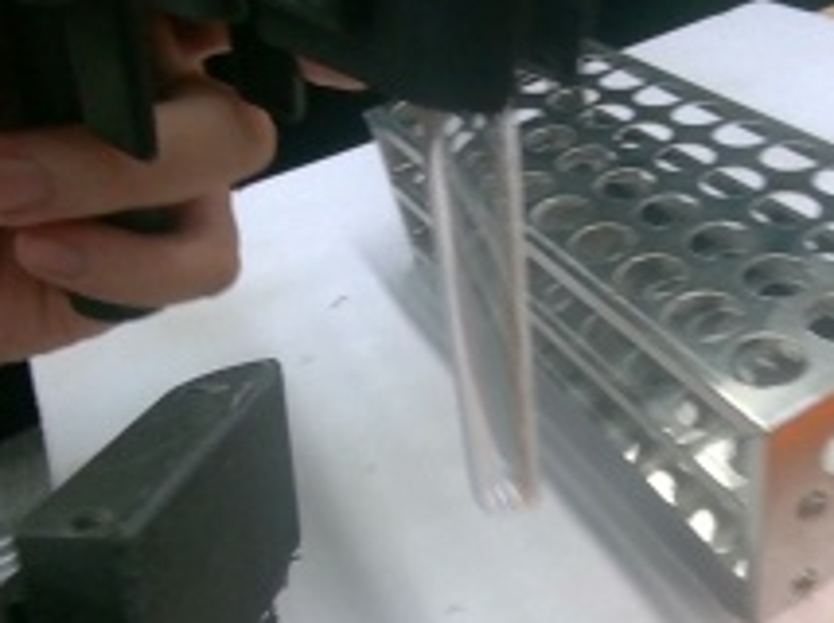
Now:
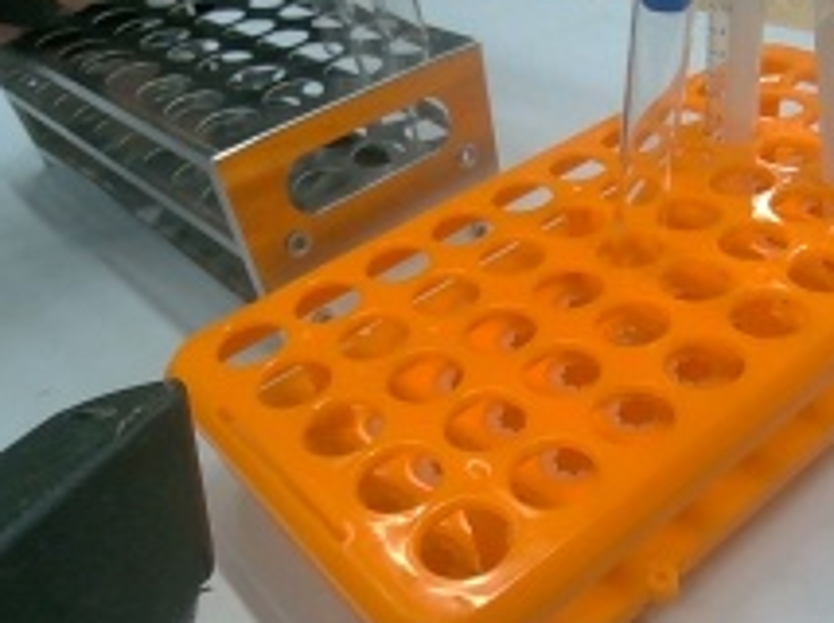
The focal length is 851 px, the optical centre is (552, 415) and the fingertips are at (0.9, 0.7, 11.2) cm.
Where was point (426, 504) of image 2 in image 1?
out of view
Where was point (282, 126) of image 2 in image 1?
out of view
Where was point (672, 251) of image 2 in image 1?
out of view
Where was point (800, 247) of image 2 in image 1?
out of view
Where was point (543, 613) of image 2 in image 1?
out of view
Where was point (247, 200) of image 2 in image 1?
[782, 466]
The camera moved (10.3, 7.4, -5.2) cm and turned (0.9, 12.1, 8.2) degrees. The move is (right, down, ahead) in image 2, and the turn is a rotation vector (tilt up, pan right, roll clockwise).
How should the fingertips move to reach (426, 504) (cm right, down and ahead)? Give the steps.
In image 1: out of view, so can't triangulate
Depth by eye ≈ 16.8 cm
Right of the camera = (x - centre x) · depth / focal length = (426 - 552) · 16.8 / 851 = -2.5 cm
Down from the camera = (y - centre y) · depth / focal length = (504 - 415) · 16.8 / 851 = 1.8 cm
From the fingertips = (right, down, depth) - fingertips = (-2.5, 1.8, 16.8) - (0.9, 0.7, 11.2) = (-3.4, 1.1, 5.6) cm
If I closed now, would that point be between the fingertips? no
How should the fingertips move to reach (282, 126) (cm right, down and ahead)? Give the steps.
In image 1: out of view, so can't triangulate
Depth by eye ≈ 24.8 cm
Right of the camera = (x - centre x) · depth / focal length = (282 - 552) · 24.8 / 851 = -7.9 cm
Down from the camera = (y - centre y) · depth / focal length = (126 - 415) · 24.8 / 851 = -8.4 cm
From the fingertips = (right, down, depth) - fingertips = (-7.9, -8.4, 24.8) - (0.9, 0.7, 11.2) = (-8.8, -9.1, 13.6) cm
If I closed now, would that point be between the fingertips? no
